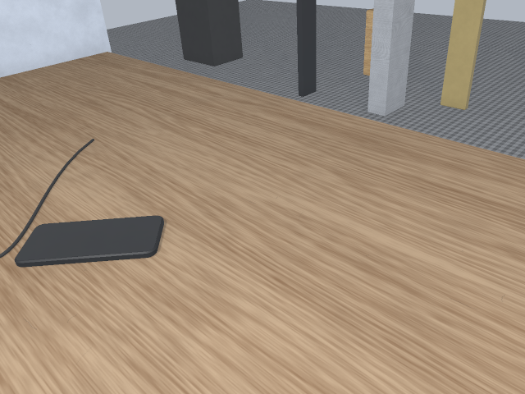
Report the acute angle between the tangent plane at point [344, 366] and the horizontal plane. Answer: 0 deg.
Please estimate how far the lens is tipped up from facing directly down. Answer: 59 deg.
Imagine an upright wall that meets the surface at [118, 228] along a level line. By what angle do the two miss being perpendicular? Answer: 0 deg.
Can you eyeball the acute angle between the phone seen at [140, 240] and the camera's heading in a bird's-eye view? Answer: 90 deg.
